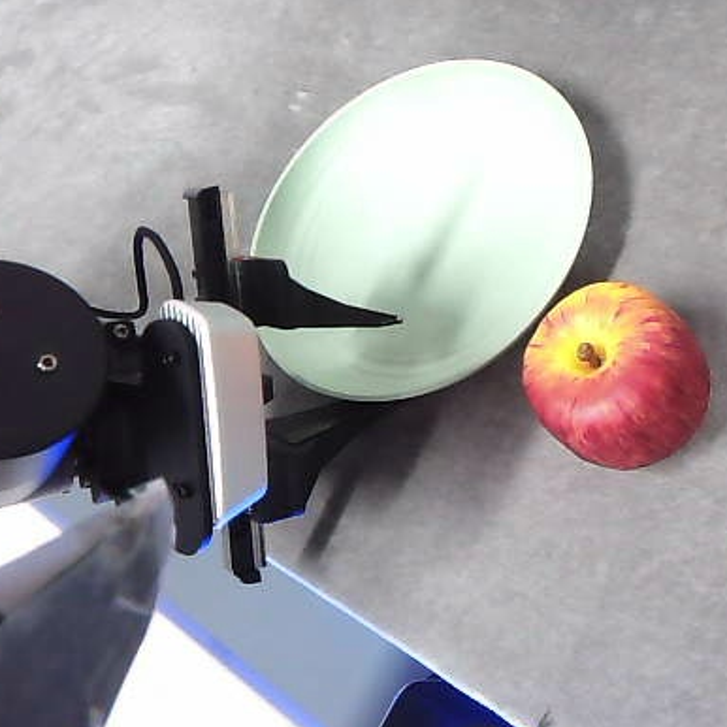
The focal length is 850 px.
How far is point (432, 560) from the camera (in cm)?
38.8
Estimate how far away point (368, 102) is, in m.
0.49
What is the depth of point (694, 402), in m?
0.32
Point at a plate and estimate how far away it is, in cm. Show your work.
Pixel: (439, 221)
Edges: (282, 369), (558, 93)
Span in pixels = sqrt((558 - 282)^2 + (369 - 93)^2) = 390 px
Actual span: about 20.1 cm
Depth = focal length * actual span / span in pixels = 850 * 20.1 / 390 = 43.8 cm
